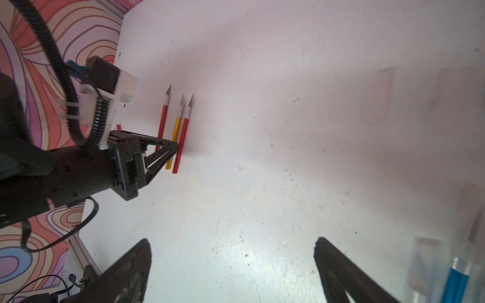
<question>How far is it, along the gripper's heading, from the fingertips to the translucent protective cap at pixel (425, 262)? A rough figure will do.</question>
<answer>2 cm.</answer>
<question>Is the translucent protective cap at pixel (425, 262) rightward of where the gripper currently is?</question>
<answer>Yes.</answer>
